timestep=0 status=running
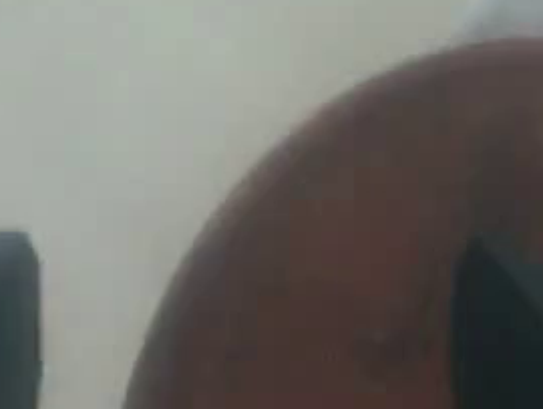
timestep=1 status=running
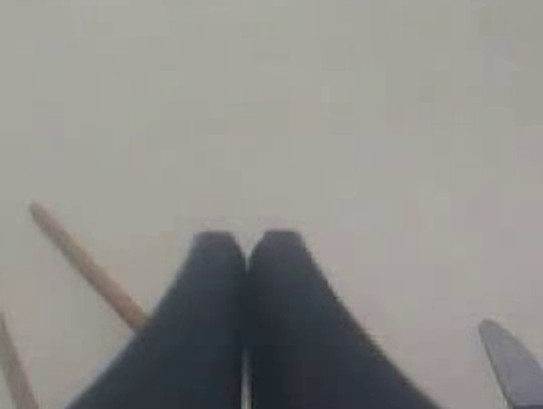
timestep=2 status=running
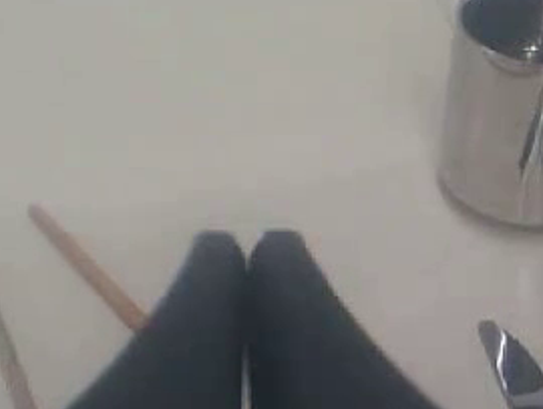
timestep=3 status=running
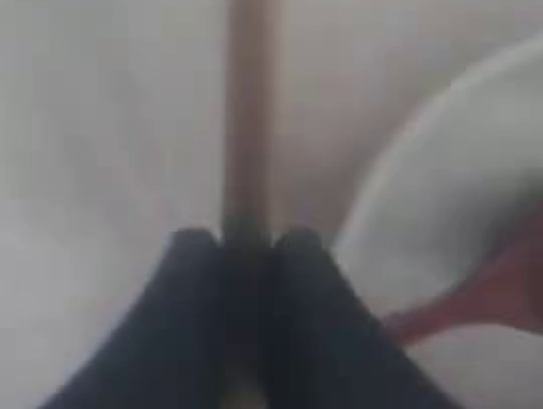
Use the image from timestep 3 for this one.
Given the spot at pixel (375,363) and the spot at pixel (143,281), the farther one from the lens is the spot at pixel (143,281).
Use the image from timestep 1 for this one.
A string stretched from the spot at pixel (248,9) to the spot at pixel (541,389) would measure 10.7 in.
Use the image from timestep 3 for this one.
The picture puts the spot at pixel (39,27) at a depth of 9.2 in.
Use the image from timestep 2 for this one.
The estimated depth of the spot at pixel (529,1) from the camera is 15.2 in.
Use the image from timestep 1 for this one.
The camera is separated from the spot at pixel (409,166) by 17.0 in.
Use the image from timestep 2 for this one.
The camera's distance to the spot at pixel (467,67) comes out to 14.2 in.
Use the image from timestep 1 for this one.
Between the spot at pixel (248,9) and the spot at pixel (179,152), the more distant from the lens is the spot at pixel (248,9).
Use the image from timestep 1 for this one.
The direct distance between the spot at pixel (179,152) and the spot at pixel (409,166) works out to 4.0 in.
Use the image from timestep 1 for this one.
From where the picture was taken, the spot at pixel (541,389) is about 13.5 in away.
